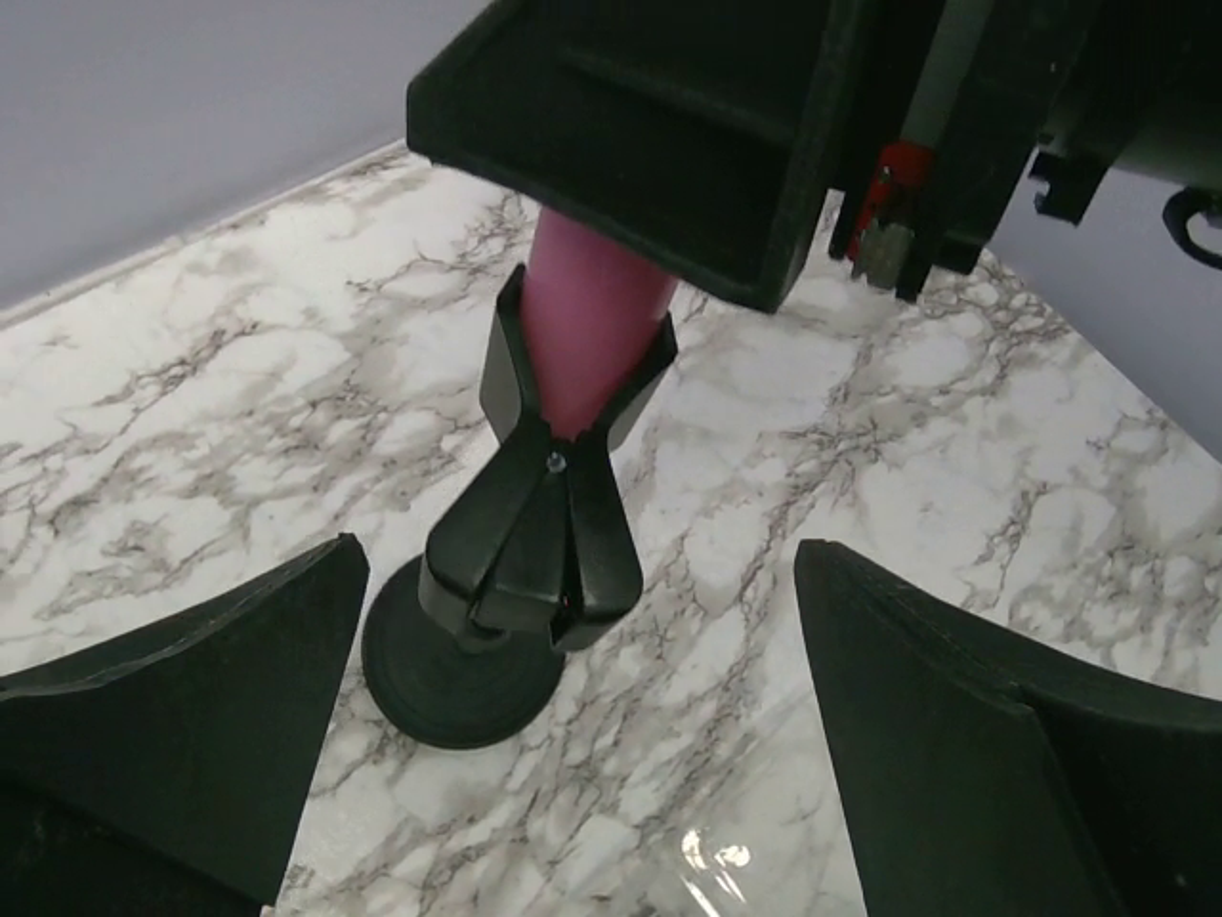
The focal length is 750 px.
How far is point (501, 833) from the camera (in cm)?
38.3
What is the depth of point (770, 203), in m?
0.11
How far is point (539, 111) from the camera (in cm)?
12.4
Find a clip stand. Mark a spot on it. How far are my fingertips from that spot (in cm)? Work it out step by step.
Where the fingertips would meet: at (584, 562), depth ~ 14.9 cm
Clip stand: at (527, 572), depth ~ 13.8 cm
Ahead = object depth - fingertip depth = 13.8 - 14.9 = -1.1 cm
Right of the fingertips ~ -1.0 cm
Down from the fingertips ~ 0.1 cm
Total distance = sqrt(ahead**2 + right**2 + down**2) = sqrt((-1.1)**2 + (-1.0)**2 + 0.1**2) = 1.5 cm
